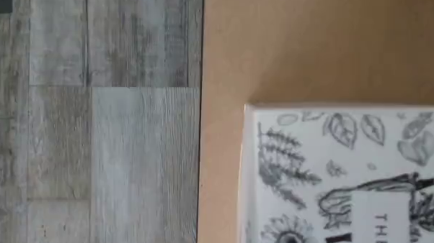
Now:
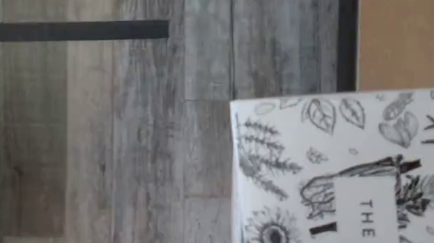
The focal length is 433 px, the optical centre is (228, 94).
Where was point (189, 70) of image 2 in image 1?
[36, 50]
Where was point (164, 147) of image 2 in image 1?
[4, 140]
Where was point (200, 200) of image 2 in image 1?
[46, 204]
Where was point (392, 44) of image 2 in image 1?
[241, 13]
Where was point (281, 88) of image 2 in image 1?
[143, 72]
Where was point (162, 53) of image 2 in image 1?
[4, 31]
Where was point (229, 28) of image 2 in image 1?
[83, 1]
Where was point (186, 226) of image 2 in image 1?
[29, 234]
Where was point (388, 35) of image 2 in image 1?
[236, 2]
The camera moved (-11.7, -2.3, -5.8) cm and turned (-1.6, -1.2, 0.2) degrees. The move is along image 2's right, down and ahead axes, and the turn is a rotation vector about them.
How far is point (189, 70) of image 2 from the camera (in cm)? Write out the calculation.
In image 1: (36, 50)
Lens distortion: small
Corrected for the turn = (36, 50) rotated by (1.6, 1.2, -0.2) degrees = (46, 39)
Disparity in x = 46 − 189 = -143 px
Pixels from centre = 46 − 228 = -182 px
Depth = (focal length × move right − pixels from centre × move ahead) / disparity = (433 × (-11.7) − (-182) × (-5.8)) / (-143) = (-5066.1 − 1055.6) / (-143) = -6121.7 / (-143) = 42.8 cm
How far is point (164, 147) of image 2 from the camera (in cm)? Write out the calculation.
In image 1: (4, 140)
Lens distortion: small
Corrected for the turn = (4, 140) rotated by (1.6, 1.2, -0.2) degrees = (16, 128)
Disparity in x = 16 − 164 = -148 px
Pixels from centre = 16 − 228 = -212 px
Depth = (focal length × move right − pixels from centre × move ahead) / disparity = (433 × (-11.7) − (-212) × (-5.8)) / (-148) = (-5066.1 − 1229.6) / (-148) = -6295.7 / (-148) = 42.5 cm
